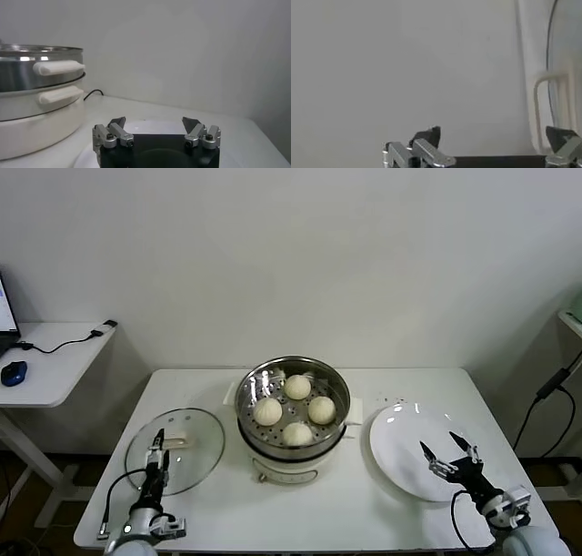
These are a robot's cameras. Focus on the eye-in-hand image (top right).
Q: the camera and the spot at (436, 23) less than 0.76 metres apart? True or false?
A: true
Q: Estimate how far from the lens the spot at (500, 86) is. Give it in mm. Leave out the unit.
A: 598
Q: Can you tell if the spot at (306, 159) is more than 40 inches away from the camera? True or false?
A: false
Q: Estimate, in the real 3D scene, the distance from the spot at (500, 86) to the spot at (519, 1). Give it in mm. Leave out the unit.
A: 194
